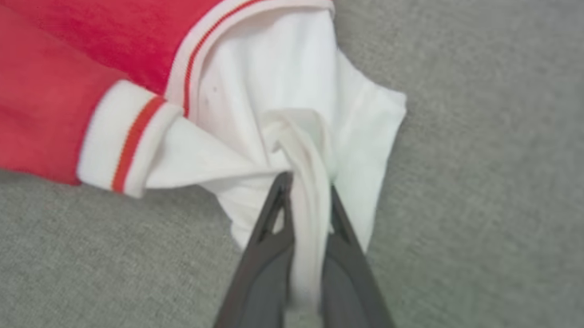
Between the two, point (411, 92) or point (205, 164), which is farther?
point (411, 92)

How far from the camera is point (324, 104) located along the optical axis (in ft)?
0.447

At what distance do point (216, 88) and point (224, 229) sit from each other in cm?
5.2

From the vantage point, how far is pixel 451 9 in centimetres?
16.3

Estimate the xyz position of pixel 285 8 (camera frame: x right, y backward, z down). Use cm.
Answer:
(-0.3, -15.1, -6.1)

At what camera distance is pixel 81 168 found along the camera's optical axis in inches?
4.86

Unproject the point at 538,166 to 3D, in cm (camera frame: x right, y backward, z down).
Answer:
(9.4, -14.6, 0.1)

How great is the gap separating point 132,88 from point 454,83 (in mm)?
120

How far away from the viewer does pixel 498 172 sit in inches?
5.72

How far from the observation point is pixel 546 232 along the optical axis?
0.460ft

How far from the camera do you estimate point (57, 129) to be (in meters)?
0.123

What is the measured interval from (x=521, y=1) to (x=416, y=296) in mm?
134

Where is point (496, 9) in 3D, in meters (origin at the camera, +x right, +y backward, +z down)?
(0.088, -0.164, -0.067)

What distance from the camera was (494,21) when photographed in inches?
6.37

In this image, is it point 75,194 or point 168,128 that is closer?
point 168,128

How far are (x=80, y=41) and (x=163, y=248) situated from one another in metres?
0.090

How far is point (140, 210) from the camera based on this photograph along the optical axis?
0.473 feet

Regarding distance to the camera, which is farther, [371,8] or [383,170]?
[371,8]

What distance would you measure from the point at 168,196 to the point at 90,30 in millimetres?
76

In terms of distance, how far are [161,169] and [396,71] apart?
0.317ft

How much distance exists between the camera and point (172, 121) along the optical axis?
123mm
